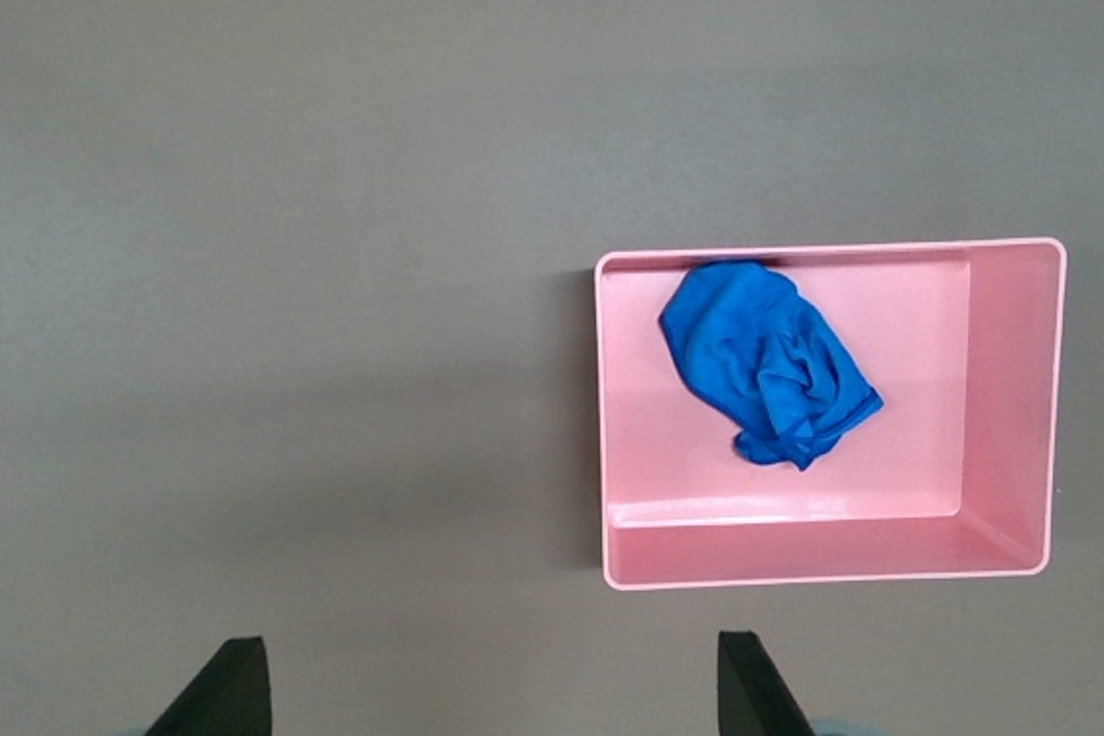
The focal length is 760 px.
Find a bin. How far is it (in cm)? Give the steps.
Location: (1010, 386)
Edge pixels: (600, 422), (1056, 407)
Span in the image = sqrt((1056 - 600)**2 + (422 - 407)**2) = 456 px
True span ~ 32.9 cm
Depth = focal length * true span / span in the image = 760 * 32.9 / 456 = 54.8 cm
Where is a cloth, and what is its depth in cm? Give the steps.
Location: (766, 365)
Edge pixels: (690, 271), (832, 447)
Span in the image = sqrt((832 - 690)**2 + (447 - 271)**2) = 226 px
True span ~ 17.8 cm
Depth = focal length * true span / span in the image = 760 * 17.8 / 226 = 59.9 cm
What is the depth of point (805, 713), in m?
0.664
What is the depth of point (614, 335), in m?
0.619
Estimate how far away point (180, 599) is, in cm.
65.4
